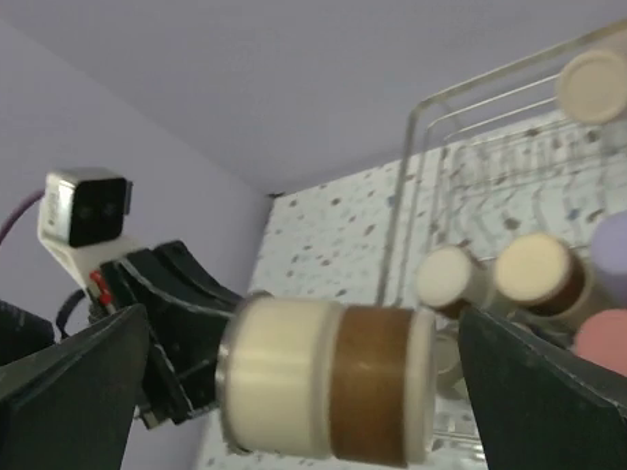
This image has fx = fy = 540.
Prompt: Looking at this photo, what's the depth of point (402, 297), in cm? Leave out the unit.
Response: 70.4

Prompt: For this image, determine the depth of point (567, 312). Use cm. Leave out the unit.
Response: 47.2

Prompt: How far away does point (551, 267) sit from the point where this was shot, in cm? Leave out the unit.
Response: 45.0

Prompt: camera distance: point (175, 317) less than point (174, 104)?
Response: Yes

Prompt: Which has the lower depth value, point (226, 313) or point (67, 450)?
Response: point (67, 450)

